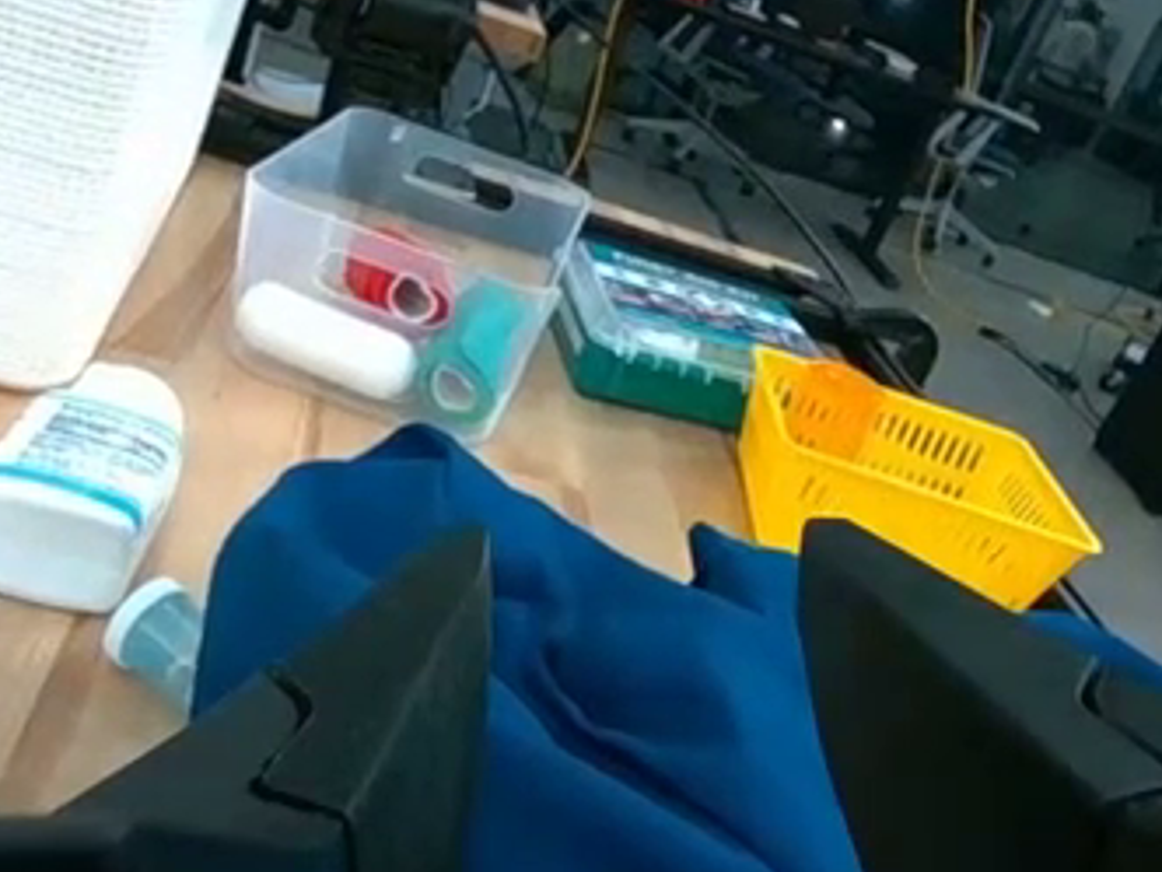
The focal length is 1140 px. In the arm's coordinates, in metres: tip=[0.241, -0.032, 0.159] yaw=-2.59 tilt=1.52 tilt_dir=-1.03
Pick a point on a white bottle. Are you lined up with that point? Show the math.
White bottle: at (64, 499)
Where the gripper would land, going straight down: below the image
Error right in the image ≈ -0.112 m
Error up in the image ≈ 0.182 m
Image right, in the arm's axes = (cos(yaw), sin(yaw)) = (cos(-2.59), sin(-2.59)) = (-0.852, -0.524)
Image up, in the arm's axes = (-sin(yaw), cos(yaw)) = (0.524, -0.852)
Move = error right × image right + error up × image up = -0.112 × (-0.852, -0.524) + 0.182 × (0.524, -0.852) = (0.191, -0.096) m
Target = tip + move = (0.241, -0.032) + (0.191, -0.096) = (0.432, -0.128) m
Length of the move = √(0.191² + (-0.096)²) = 0.214 m
Lined up (within 0.02 m)? 0.214 ≥ 0.02, so no
